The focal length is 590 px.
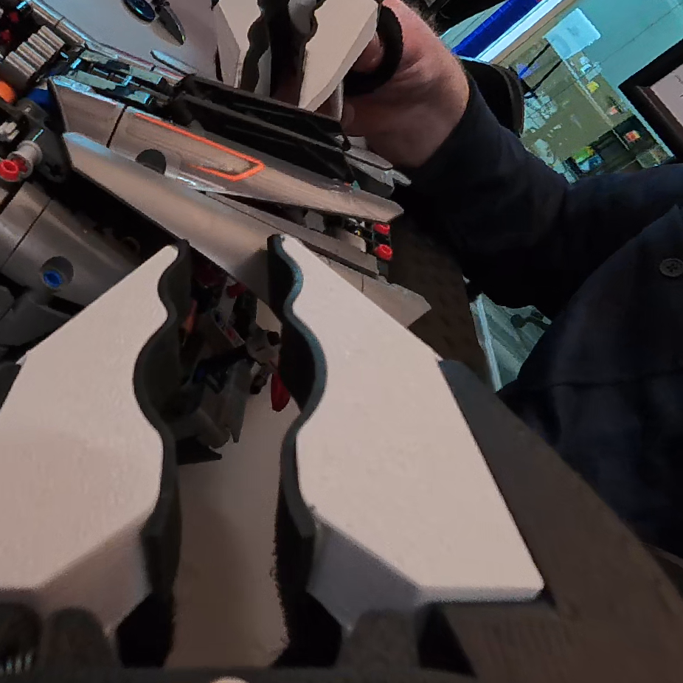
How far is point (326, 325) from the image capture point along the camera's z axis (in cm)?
10.4

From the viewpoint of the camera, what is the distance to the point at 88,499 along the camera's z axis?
69mm

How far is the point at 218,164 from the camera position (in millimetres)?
157

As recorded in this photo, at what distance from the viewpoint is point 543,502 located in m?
0.079

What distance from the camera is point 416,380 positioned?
95 mm

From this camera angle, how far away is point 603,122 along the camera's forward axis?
4789 millimetres

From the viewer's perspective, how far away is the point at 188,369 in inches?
7.09

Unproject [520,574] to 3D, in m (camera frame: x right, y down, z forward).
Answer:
(0.018, 0.025, 0.070)

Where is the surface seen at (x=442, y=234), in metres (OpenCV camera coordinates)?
(0.075, -0.089, 0.504)

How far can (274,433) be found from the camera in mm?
258

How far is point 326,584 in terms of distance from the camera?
73 millimetres
